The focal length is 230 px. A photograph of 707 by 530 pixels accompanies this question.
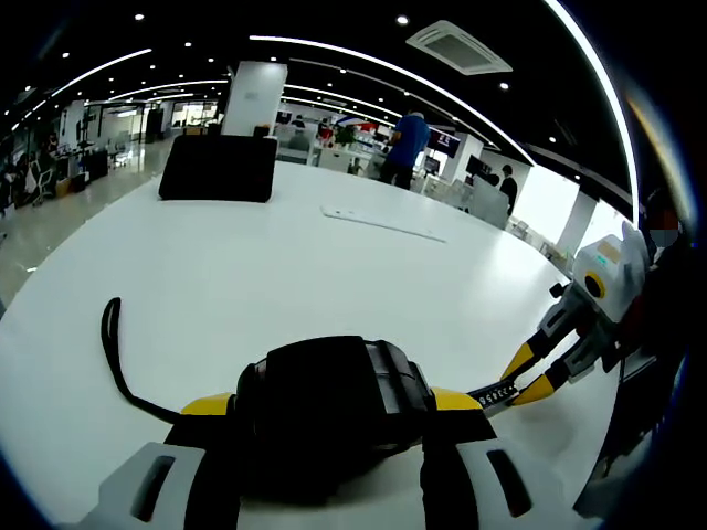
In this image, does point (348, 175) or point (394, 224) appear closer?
point (394, 224)

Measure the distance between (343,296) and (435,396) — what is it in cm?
16.8

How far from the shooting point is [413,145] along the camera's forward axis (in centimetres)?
248.6

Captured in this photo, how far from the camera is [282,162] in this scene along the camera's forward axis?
852mm

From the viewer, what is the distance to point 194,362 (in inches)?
5.38

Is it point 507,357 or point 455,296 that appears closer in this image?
point 507,357

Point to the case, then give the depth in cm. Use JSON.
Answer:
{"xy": [333, 403], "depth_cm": 6.4}

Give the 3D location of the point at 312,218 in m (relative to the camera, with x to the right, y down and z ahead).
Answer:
(-0.050, -0.113, 0.407)

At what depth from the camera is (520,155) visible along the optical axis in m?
4.290

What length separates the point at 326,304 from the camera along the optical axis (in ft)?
0.751

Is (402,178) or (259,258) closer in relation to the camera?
(259,258)

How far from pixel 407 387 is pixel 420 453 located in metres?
0.099

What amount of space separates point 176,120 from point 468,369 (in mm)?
6974

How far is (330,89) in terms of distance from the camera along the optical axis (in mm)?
4870

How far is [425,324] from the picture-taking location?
24.2 centimetres

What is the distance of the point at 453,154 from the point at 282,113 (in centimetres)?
457.4

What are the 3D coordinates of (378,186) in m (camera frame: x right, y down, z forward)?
(0.158, -0.395, 0.910)

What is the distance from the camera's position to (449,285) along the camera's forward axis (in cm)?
33.4
